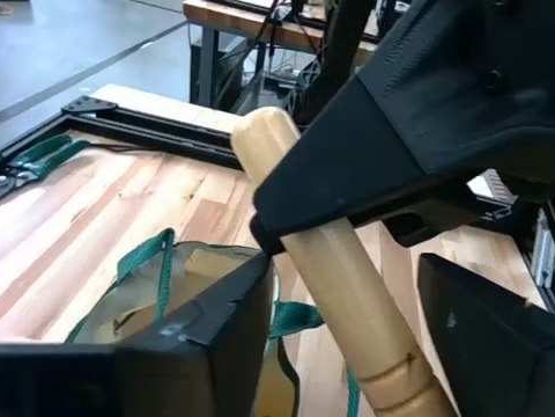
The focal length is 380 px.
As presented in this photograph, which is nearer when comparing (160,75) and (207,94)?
(207,94)

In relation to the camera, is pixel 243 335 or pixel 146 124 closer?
pixel 243 335

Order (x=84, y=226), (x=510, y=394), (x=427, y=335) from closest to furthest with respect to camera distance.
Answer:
(x=510, y=394), (x=427, y=335), (x=84, y=226)

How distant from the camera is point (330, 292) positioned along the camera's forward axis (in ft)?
0.285

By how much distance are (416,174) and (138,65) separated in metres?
3.287

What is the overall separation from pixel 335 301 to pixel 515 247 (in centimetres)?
59.7

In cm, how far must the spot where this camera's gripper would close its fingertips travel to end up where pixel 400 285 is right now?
38.1

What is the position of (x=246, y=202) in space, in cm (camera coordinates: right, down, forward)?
(-4.2, -0.9, 54.0)

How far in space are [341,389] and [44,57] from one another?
3.293 metres

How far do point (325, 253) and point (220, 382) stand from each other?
0.037 metres

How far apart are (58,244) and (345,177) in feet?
1.411

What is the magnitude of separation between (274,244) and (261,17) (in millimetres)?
1624

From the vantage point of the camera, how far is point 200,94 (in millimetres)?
1719

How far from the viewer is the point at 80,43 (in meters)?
3.159

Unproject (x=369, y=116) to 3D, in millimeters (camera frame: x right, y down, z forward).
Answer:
(21, -21, 84)

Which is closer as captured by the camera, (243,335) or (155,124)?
(243,335)

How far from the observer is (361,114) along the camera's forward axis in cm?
8.4

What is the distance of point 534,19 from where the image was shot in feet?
0.234

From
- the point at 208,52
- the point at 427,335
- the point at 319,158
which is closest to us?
the point at 319,158

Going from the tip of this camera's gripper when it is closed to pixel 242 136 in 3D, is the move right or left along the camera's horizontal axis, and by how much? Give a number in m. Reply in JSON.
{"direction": "left", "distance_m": 0.029}

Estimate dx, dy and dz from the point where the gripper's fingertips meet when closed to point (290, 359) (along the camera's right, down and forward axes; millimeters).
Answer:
(-7, 125, 250)

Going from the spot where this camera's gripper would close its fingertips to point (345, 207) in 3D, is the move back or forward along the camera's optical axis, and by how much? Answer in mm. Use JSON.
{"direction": "back", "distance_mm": 25}

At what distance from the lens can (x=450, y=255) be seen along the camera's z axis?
20.37 inches

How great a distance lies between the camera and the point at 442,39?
0.273 ft

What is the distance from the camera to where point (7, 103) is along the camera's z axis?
2.281 meters

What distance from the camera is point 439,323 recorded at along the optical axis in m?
0.085

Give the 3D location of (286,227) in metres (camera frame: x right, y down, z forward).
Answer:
(0.002, 0.004, 0.086)
